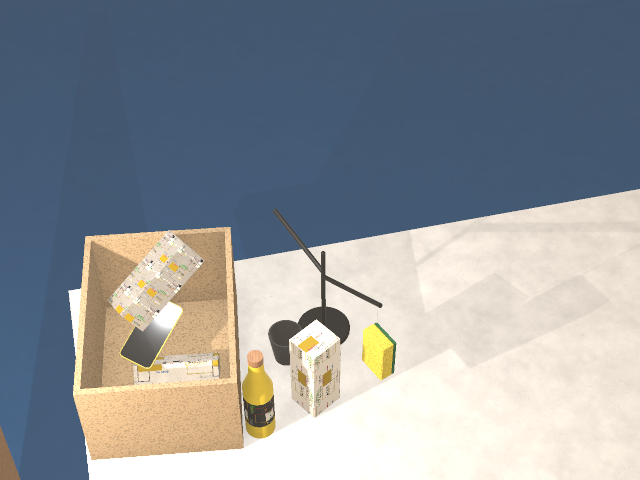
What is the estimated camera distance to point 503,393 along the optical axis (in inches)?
91.95

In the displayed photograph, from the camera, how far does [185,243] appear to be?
2368mm

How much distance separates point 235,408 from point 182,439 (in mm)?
142

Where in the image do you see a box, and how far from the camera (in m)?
(179, 369), 2.281 m

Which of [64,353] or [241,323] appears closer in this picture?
[241,323]

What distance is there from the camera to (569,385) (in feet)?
7.70

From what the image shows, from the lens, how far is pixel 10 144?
400.7 cm

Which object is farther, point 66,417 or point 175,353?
point 66,417

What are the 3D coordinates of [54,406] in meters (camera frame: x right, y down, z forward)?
(-0.759, 0.476, 3.242)

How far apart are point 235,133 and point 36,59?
2.934ft

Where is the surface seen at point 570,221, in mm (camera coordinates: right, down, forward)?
(590, -44, 2670)

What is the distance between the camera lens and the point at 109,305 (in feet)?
8.18

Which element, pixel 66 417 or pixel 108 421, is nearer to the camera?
pixel 108 421

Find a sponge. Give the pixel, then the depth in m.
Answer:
[378,351], 2.180 m

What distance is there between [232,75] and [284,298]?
6.294 ft

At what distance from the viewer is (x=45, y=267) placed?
3607mm

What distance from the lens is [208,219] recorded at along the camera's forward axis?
3748 mm

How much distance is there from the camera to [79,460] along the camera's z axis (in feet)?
10.23

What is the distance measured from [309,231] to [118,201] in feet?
2.16
